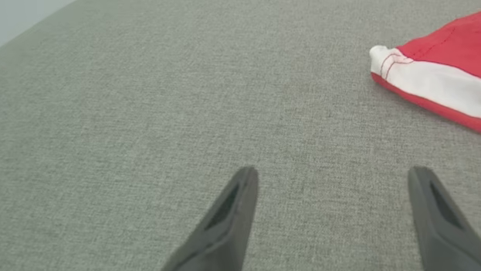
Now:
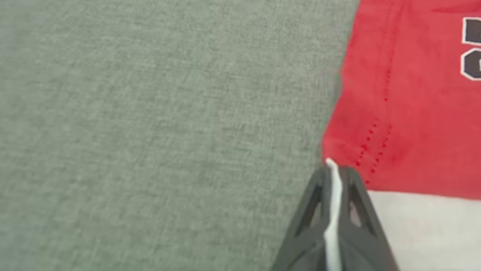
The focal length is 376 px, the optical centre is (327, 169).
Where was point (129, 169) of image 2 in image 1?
[240, 130]
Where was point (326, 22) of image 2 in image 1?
[341, 55]
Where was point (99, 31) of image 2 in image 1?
[212, 69]
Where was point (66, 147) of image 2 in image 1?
[207, 123]
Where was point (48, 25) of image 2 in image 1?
[183, 68]
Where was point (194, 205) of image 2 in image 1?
[275, 143]
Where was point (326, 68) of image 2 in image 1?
[341, 78]
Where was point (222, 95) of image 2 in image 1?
[284, 95]
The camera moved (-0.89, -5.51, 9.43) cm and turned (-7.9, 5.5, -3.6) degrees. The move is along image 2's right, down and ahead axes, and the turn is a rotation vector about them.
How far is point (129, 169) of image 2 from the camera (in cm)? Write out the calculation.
Match in image 1: (240, 130)
Lens distortion: small
With the camera's turn undone = (240, 130) rotated by (7.9, -5.5, 3.6) degrees = (203, 68)
Disparity in y = 68 − 169 = -101 px
Pixels from centre = 68 − 169 = -101 px
Depth = (focal length × move down − pixels from centre × move ahead) / disparity = (376 × (-5.51) − (-101) × 9.43) / (-101) = (-2071.76 − (-952.43)) / (-101) = -1119.33 / (-101) = 11.1 cm
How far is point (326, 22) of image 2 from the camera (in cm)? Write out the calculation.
Match in image 1: (341, 55)
Lens distortion: small
With the camera's turn undone = (341, 55) rotated by (7.9, -5.5, 3.6) degrees = (314, -4)
Disparity in y = -4 − 22 = -26 px
Pixels from centre = -4 − 169 = -173 px
Depth = (focal length × move down − pixels from centre × move ahead) / disparity = (376 × (-5.51) − (-173) × 9.43) / (-26) = (-2071.76 − (-1631.39)) / (-26) = -440.37 / (-26) = 16.9 cm
